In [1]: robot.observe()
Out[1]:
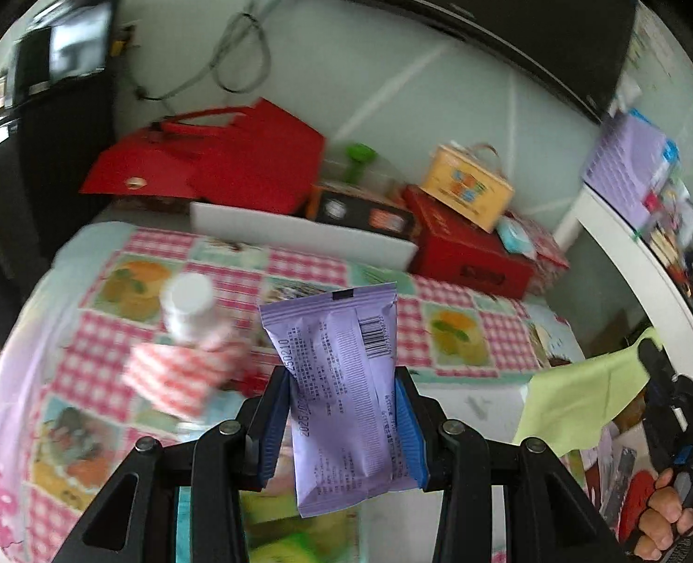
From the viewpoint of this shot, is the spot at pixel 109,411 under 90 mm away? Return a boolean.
False
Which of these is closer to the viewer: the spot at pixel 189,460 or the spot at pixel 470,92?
spot at pixel 189,460
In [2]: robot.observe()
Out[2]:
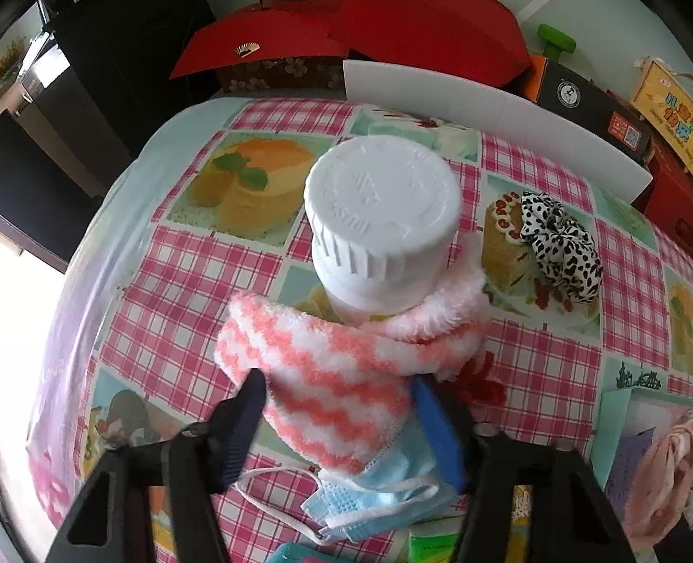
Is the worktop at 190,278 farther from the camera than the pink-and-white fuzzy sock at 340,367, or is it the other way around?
worktop
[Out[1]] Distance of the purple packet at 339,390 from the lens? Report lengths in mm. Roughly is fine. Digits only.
103
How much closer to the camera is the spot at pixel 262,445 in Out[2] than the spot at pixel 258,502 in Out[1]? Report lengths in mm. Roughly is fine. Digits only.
42
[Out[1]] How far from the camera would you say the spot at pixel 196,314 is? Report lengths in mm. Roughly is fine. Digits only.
221
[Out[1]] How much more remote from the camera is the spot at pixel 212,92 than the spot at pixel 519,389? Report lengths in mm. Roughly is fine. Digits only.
161
